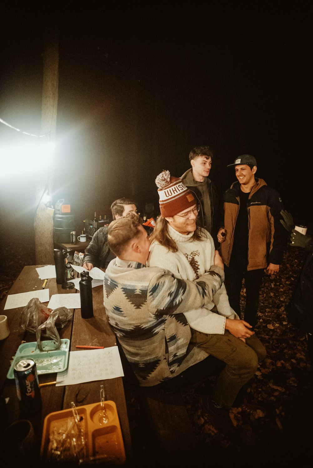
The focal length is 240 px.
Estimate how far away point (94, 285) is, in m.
2.826
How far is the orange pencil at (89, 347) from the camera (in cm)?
173.2
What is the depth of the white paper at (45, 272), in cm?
313.5
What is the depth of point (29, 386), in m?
1.210
